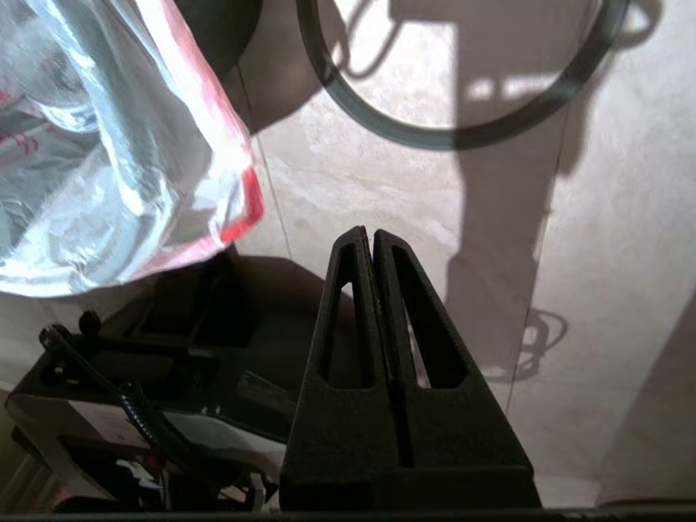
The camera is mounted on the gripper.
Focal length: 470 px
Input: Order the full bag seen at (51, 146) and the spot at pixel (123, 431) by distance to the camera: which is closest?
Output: The full bag seen at (51, 146).
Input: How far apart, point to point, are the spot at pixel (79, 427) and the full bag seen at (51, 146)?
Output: 0.341 metres.
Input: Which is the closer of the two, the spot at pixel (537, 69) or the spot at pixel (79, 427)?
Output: The spot at pixel (537, 69).
